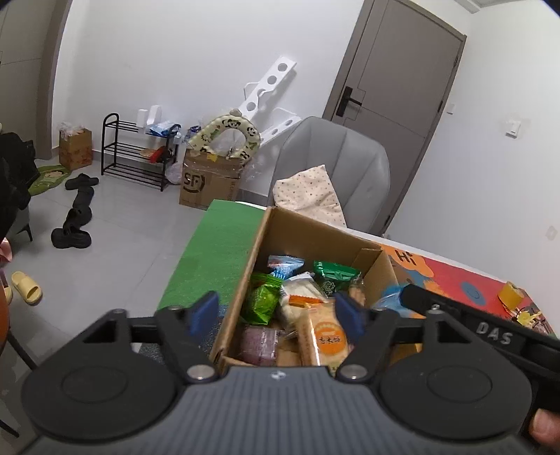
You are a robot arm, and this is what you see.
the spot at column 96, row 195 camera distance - 1.5 meters
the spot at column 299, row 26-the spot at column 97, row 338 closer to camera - the spot at column 97, row 338
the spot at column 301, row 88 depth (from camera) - 1.6 meters
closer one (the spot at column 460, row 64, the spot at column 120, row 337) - the spot at column 120, row 337
